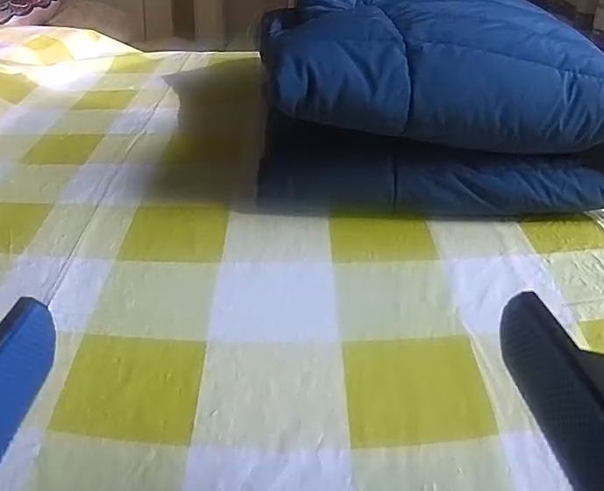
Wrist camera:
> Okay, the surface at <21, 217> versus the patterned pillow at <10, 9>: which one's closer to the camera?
That would be the surface at <21, 217>.
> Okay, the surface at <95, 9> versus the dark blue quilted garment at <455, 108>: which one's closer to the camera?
That would be the dark blue quilted garment at <455, 108>.
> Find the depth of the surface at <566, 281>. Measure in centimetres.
That's 21.9 cm.
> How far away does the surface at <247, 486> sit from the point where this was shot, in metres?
About 0.146 m from the camera.
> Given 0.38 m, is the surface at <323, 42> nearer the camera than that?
yes
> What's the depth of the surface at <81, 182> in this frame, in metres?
Estimated at 0.307 m.
